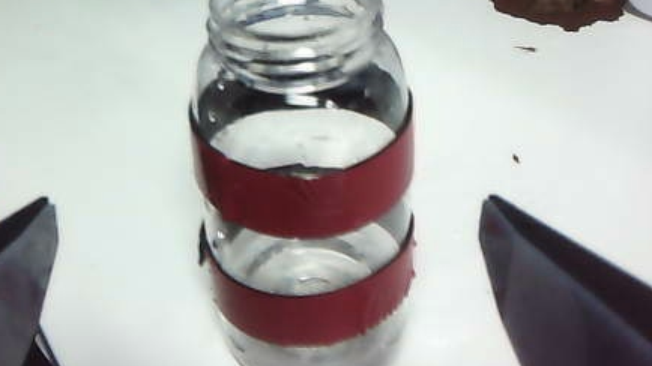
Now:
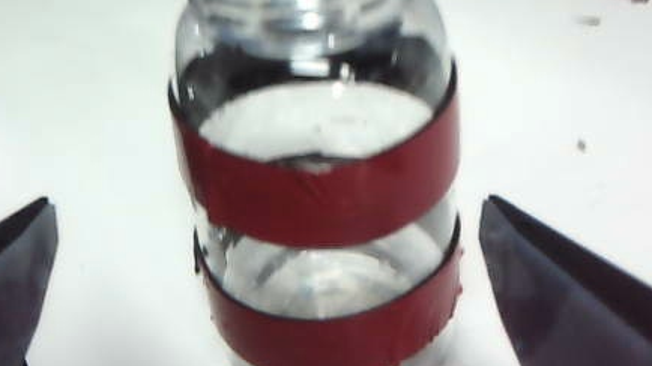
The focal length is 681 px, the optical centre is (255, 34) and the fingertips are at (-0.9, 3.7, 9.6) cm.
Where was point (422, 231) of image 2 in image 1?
[382, 228]
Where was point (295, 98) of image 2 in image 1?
[286, 121]
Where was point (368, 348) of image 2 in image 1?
[342, 320]
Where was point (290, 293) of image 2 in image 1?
[275, 279]
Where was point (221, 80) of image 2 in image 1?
[230, 105]
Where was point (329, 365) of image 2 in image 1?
[311, 334]
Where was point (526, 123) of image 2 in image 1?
[471, 140]
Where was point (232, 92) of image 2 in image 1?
[235, 114]
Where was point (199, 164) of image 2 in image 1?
[213, 171]
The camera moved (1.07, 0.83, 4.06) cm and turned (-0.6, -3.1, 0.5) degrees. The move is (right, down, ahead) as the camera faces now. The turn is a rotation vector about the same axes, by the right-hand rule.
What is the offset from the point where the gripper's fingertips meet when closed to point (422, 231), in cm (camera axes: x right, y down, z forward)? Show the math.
Same point in image 1: (382, 228)
Lens distortion: small, but there's too little parallax to triangulate reliably
Depth by eye ≈ 14.3 cm
Right of the camera = (x - centre x) × depth / focal length = (422 - 255) × 14.3 / 681 = 3.5 cm
Down from the camera = (y - centre y) × depth / focal length = (231 - 34) × 14.3 / 681 = 4.1 cm
From the fingertips = (right, down, depth) - fingertips = (3.5, 4.1, 14.3) - (-0.9, 3.7, 9.6) = (4.4, 0.4, 4.7) cm
Is that point where the fingertips would close? no
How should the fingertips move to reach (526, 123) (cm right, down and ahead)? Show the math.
Same point in image 1: (471, 140)
Lens distortion: small, but there's too little parallax to triangulate reliably
Depth by eye ≈ 27.5 cm
Right of the camera = (x - centre x) × depth / focal length = (526 - 255) × 27.5 / 681 = 10.9 cm
Down from the camera = (y - centre y) × depth / focal length = (123 - 34) × 27.5 / 681 = 3.6 cm
From the fingertips = (right, down, depth) - fingertips = (10.9, 3.6, 27.5) - (-0.9, 3.7, 9.6) = (11.8, -0.1, 17.9) cm
Is that point where the fingertips would close? no
